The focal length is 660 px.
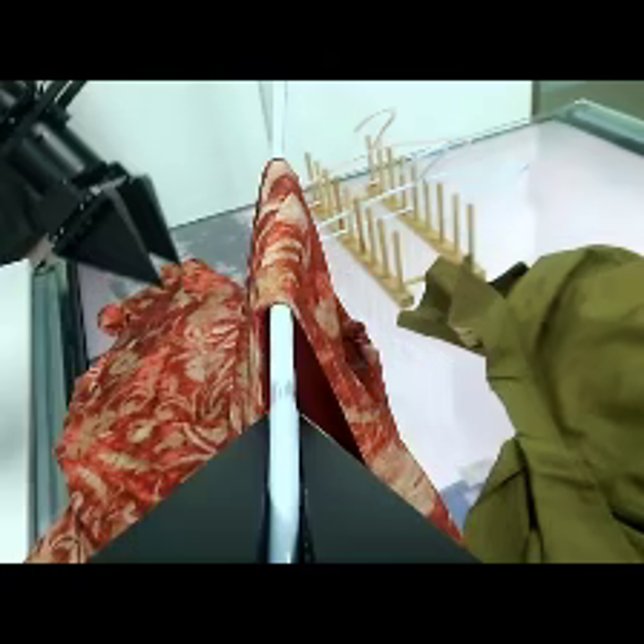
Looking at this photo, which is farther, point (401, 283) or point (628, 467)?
point (401, 283)

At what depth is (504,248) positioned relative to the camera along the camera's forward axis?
921mm

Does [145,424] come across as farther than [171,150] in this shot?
No

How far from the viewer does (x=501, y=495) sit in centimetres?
57.9

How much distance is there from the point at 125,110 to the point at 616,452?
1.12 meters

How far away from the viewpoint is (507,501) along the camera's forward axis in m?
0.57

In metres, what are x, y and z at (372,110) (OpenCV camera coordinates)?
(0.198, -0.520, 1.400)

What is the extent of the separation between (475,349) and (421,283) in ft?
0.60

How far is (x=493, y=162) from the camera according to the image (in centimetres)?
115.5

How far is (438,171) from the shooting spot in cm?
117.2

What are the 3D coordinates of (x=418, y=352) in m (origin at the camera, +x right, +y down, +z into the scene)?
(0.167, -0.004, 0.789)

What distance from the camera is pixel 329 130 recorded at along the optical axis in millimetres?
1408

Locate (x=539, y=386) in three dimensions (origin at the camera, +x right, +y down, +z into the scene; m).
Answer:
(0.269, 0.032, 0.681)

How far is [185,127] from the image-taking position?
1.37m

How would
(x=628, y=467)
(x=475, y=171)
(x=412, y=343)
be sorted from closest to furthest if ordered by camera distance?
1. (x=628, y=467)
2. (x=412, y=343)
3. (x=475, y=171)

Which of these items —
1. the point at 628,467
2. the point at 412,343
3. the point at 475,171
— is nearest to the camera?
the point at 628,467

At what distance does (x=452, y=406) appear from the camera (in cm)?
70.2

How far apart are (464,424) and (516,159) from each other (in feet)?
2.17

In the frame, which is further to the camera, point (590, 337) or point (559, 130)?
point (559, 130)

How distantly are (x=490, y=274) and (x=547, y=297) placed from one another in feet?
0.55

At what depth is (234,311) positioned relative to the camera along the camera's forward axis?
30.87 inches

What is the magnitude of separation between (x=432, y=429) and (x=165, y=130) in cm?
95.9

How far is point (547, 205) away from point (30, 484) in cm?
81.9
